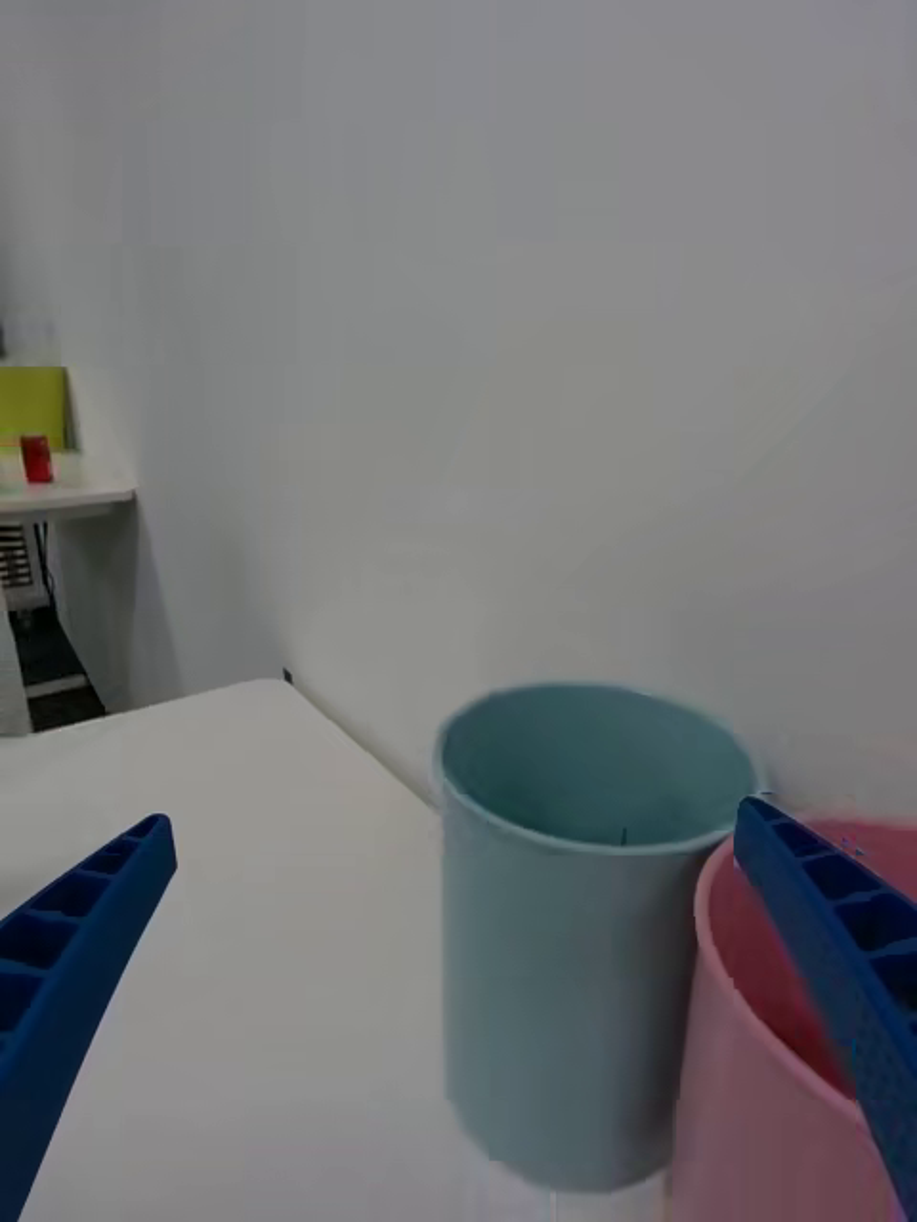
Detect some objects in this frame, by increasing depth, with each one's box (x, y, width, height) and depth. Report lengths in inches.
pink cup: [672, 819, 245, 403]; 9.1 in
light blue cup: [436, 684, 322, 509]; 18.7 in
red cup: [21, 435, 32, 48]; 59.3 in

